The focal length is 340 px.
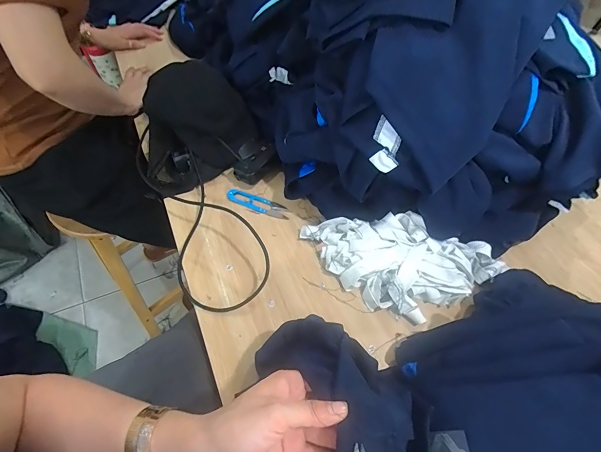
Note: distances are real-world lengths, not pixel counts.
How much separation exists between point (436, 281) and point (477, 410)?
0.607 ft

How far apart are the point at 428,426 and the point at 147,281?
1.17 meters

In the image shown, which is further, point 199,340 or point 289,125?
point 289,125

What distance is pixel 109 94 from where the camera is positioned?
1.805ft

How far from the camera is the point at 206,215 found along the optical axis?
58.1 centimetres

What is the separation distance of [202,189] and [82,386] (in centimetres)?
38.0

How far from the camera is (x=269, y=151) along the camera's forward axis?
0.62 meters

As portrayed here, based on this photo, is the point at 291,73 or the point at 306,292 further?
the point at 291,73

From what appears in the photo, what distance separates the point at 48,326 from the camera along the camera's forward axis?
1.14 meters

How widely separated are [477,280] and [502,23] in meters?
0.35

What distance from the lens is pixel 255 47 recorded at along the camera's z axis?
23.24 inches

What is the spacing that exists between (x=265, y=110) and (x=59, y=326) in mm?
1123

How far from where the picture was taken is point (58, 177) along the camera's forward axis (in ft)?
1.91

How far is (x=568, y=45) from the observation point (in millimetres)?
460

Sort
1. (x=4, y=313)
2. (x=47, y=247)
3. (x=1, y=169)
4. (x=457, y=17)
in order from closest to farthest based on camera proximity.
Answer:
(x=457, y=17), (x=1, y=169), (x=4, y=313), (x=47, y=247)

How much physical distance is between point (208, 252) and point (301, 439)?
35.1 cm

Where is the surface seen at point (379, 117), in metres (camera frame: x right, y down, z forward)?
(0.099, -0.139, 0.439)

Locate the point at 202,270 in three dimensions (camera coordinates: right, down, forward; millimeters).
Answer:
(-162, 72, 534)

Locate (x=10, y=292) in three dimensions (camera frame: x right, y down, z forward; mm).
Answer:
(-1092, 250, 1177)

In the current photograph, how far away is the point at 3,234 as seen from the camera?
1.17 metres

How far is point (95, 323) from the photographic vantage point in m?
1.18

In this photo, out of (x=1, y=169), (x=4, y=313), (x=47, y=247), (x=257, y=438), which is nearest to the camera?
(x=257, y=438)

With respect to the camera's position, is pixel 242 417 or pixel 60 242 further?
pixel 60 242
